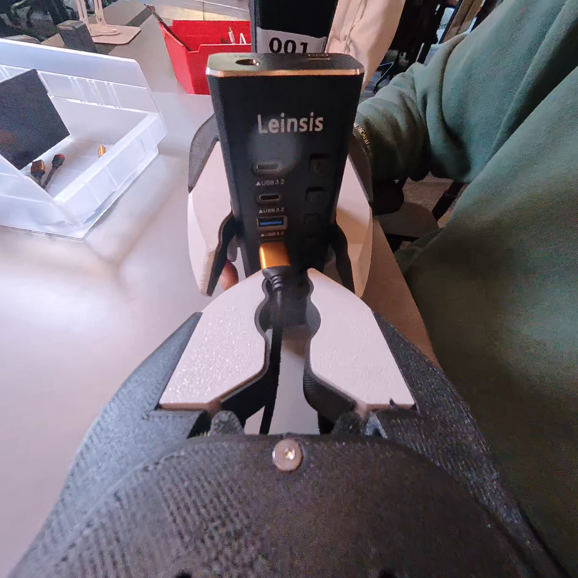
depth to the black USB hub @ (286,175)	9.9 centimeters
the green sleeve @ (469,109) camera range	26.4 centimeters
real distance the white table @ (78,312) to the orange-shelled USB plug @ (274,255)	20.5 centimeters
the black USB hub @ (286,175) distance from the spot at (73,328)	22.6 centimeters
